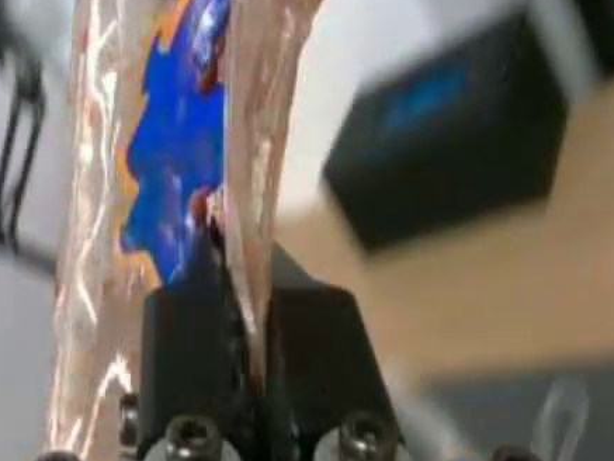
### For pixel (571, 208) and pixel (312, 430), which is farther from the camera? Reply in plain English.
Pixel (571, 208) is the more distant one.

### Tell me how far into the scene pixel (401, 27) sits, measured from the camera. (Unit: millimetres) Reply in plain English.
Approximately 762 millimetres.

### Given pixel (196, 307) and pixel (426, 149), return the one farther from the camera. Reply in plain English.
Pixel (426, 149) sits farther back.

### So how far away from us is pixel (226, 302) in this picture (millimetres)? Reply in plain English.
The depth is 115 millimetres.

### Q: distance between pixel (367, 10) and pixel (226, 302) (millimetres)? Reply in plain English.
The distance is about 682 millimetres.

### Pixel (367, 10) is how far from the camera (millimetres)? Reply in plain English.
Close to 767 millimetres.

